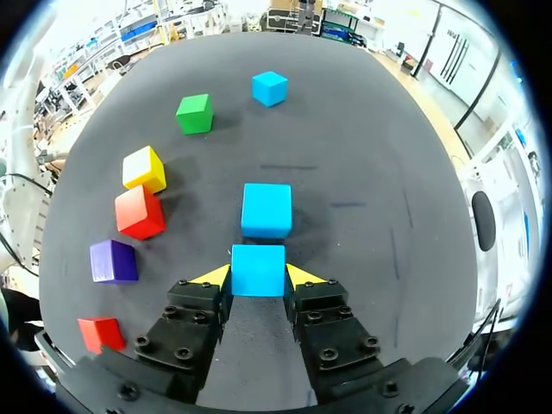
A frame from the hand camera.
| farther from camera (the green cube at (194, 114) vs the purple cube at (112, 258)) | the green cube |
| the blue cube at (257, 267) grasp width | 29mm |
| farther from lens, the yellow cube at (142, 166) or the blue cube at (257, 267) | the yellow cube |
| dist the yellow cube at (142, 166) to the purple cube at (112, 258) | 76mm |
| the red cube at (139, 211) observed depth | 106mm |
